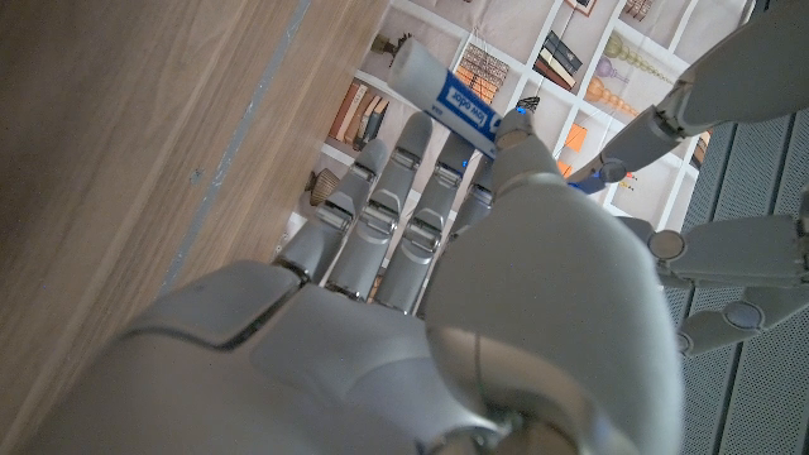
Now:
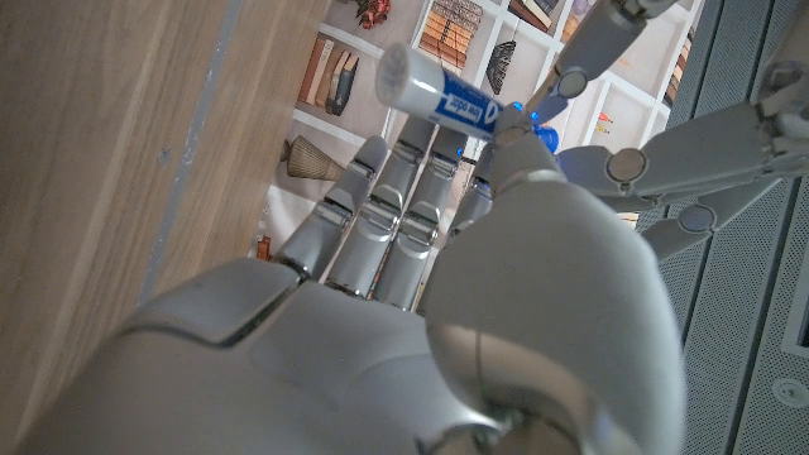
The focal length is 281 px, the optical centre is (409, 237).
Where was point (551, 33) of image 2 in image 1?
[575, 92]
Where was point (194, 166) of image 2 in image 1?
[223, 187]
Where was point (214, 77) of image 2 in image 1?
[253, 109]
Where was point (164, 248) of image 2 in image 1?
[183, 263]
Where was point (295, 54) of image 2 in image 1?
[330, 95]
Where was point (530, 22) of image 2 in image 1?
[554, 80]
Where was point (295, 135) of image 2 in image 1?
[321, 168]
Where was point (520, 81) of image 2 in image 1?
[542, 133]
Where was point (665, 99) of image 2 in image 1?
[693, 161]
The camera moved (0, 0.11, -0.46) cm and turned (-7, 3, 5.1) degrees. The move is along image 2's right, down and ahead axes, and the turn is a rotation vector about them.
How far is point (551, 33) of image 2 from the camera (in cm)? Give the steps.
In image 1: (575, 92)
Lens distortion: small, but non-square pixels can throw off triangulation
Estimated depth ≈ 63.7 cm
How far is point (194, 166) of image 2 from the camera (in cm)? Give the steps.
In image 1: (223, 187)
Lens distortion: small
With the camera's turn undone = (223, 187) rotated by (7, -3, -5.1) degrees = (190, 167)
Shift in x = 190 − 194 = -4 px, too small to triangulate
Estimated depth ≈ 30.5 cm
